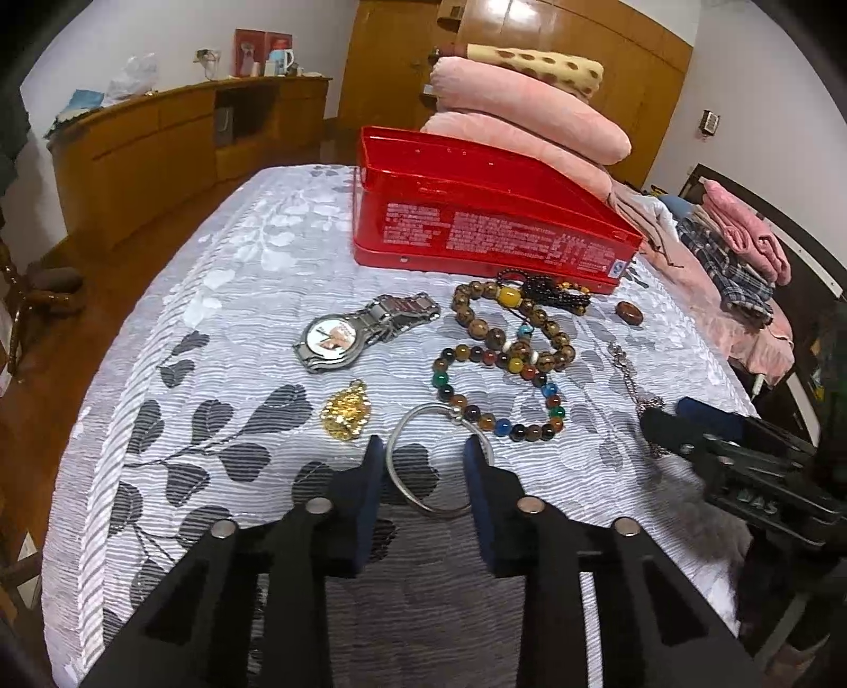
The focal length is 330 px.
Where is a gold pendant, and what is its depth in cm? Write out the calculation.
Position in the image: (345, 414)
Edges: (330, 397), (367, 422)
Apparent size = sqrt((367 - 330)^2 + (422 - 397)^2) = 45 px
Real size ≈ 1.9 cm
Distance from the camera = focal length * real size / apparent size = 330 * 1.9 / 45 = 13.9 cm
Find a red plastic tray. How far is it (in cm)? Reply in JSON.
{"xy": [442, 204], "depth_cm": 18.7}
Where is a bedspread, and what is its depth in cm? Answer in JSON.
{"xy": [198, 426], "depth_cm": 11.3}
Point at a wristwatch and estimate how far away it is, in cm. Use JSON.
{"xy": [333, 340], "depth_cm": 15.1}
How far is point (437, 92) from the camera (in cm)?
75.0
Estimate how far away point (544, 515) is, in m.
0.070
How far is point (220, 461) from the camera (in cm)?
10.6
